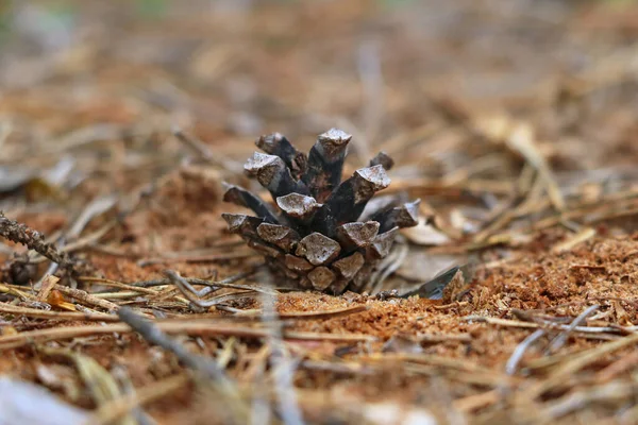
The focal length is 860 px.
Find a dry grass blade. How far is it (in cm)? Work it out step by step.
Position in the image: (570, 329)
Edges: (547, 352), (594, 304)
Span in the image = √((594 - 547)² + (352 - 304)²) = 67 px
Physical span ≈ 1.5 cm
Distance = focal length · physical span / span in the image = 860 · 1.5 / 67 = 19.3 cm
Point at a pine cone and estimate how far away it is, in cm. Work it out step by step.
Position in the image: (318, 214)
Edges: (244, 167), (388, 252)
Span in the image = √((388 - 244)² + (252 - 167)²) = 167 px
Physical span ≈ 4.2 cm
Distance = focal length · physical span / span in the image = 860 · 4.2 / 167 = 21.6 cm
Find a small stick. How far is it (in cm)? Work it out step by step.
Position in the image: (171, 345)
Edges: (118, 311), (230, 384)
Span in the image = √((230 - 118)² + (384 - 311)²) = 134 px
Physical span ≈ 2.7 cm
Distance = focal length · physical span / span in the image = 860 · 2.7 / 134 = 17.3 cm
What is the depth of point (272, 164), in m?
0.212
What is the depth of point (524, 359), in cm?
17.9
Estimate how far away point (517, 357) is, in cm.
17.9
